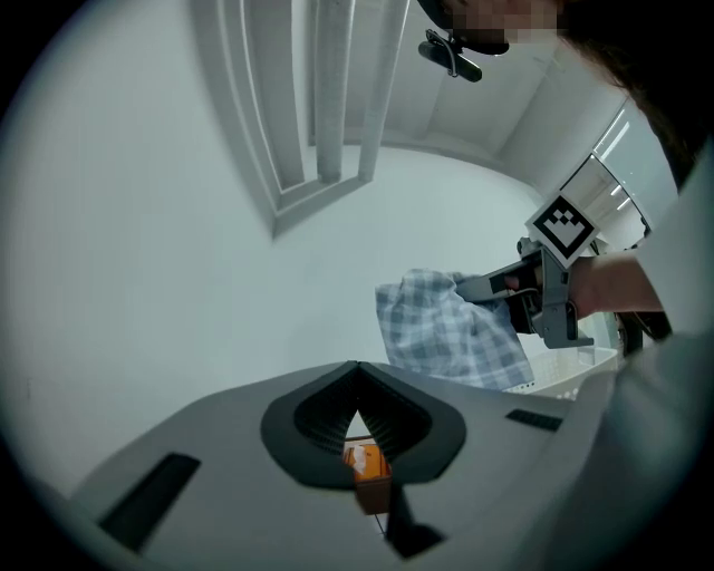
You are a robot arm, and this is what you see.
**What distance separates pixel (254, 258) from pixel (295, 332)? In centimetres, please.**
approximately 28.3 cm

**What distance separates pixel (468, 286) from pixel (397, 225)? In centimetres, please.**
approximately 63.0 cm

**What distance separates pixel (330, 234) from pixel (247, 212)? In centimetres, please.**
approximately 34.8 cm

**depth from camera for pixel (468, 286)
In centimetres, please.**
approximately 19.5 cm

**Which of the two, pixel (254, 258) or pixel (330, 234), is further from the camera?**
pixel (330, 234)

